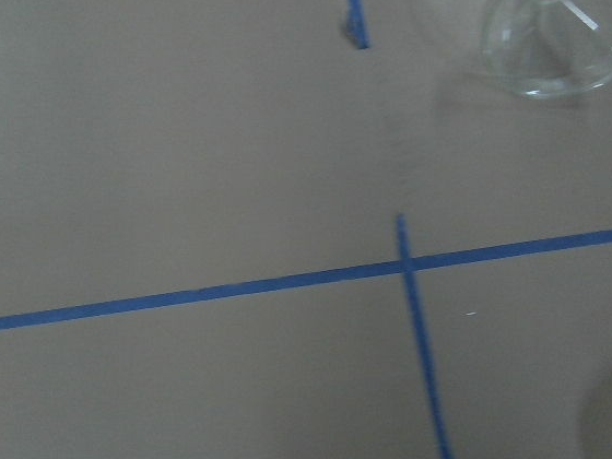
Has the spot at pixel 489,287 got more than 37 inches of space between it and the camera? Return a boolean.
false
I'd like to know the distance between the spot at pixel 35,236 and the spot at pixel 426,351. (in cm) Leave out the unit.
32.3
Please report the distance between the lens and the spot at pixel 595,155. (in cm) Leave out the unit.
40.1
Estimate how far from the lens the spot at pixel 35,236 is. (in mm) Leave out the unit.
405
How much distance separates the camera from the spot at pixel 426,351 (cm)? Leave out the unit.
38.8
